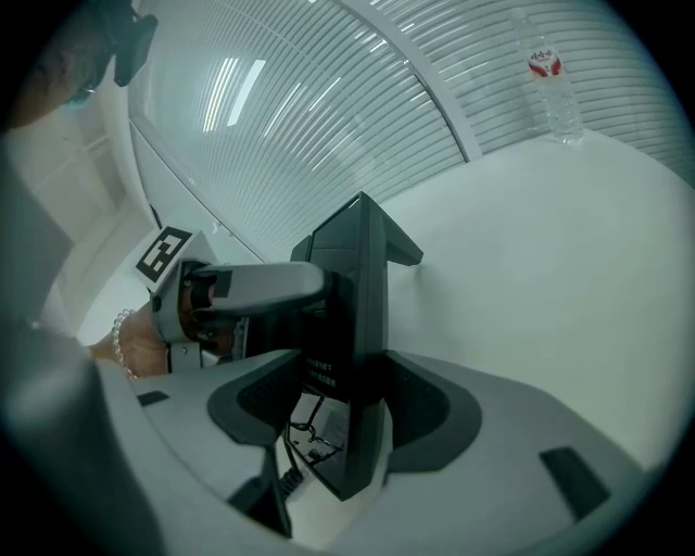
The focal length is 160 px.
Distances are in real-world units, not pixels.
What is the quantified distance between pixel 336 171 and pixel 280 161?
198 mm

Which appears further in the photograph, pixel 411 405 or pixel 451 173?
pixel 451 173

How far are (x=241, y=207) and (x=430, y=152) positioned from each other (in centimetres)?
79.4

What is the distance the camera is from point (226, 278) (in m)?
0.095

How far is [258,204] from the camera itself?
0.627 m

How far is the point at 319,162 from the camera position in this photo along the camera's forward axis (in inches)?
16.85

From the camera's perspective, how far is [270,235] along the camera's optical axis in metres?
0.751

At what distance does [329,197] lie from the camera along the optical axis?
0.508m

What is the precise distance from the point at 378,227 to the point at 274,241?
79.4 centimetres

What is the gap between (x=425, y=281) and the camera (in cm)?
16.7

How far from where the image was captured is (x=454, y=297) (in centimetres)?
13.3

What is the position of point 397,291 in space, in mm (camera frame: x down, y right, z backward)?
(20, 58, -185)

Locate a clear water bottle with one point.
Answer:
(548, 81)

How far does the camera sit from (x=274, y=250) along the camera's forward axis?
2.751 ft

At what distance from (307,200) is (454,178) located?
0.454 meters

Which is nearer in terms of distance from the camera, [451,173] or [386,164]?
[451,173]

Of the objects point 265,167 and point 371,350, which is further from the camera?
point 265,167

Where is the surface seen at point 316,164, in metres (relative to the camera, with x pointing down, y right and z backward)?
(-0.331, -0.095, -0.436)
